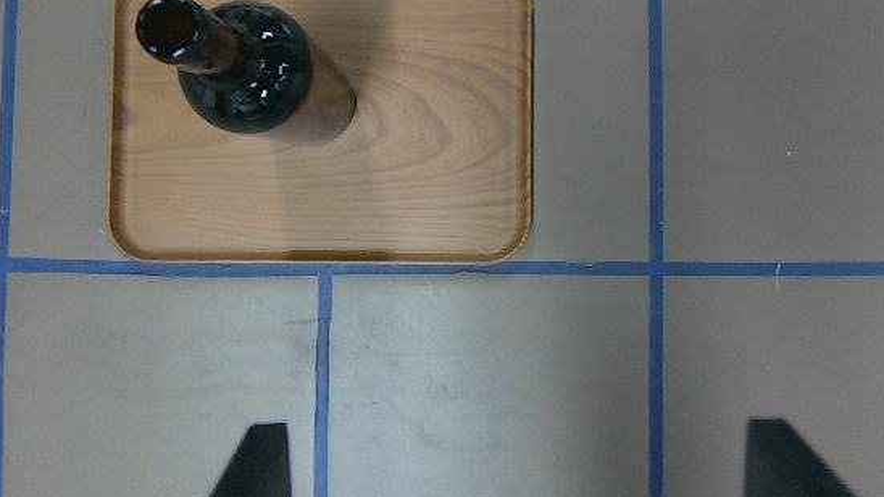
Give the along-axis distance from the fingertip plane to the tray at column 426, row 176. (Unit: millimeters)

391 mm

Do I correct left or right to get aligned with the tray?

Left

